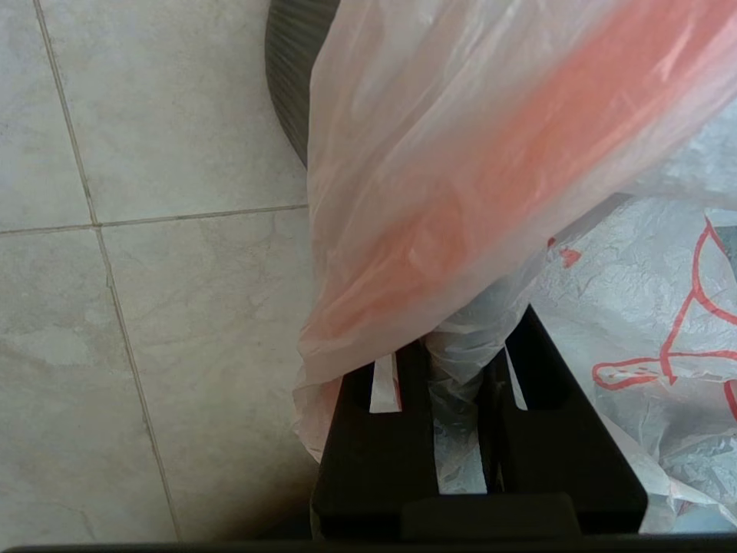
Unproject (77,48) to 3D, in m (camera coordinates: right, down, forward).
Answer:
(-0.169, -0.132, 0.297)

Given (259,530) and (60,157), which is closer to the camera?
(60,157)

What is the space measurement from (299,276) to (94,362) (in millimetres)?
164

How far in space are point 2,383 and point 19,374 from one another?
1.3 cm

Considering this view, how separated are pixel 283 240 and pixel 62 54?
6.91 inches

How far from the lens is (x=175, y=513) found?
0.460m

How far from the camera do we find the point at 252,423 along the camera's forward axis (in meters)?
0.448

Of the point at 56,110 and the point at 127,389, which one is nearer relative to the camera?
the point at 56,110

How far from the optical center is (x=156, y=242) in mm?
358

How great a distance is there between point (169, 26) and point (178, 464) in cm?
34.5

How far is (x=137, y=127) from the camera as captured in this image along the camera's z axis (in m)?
0.325

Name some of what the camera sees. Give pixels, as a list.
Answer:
- bin (294,70)

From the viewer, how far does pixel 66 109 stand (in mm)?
308

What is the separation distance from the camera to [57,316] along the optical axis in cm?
35.7

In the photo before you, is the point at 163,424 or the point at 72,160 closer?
the point at 72,160

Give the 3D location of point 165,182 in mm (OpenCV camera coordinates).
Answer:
(-137, -64, 343)

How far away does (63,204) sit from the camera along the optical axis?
1.080ft

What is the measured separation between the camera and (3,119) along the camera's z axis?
0.985 ft
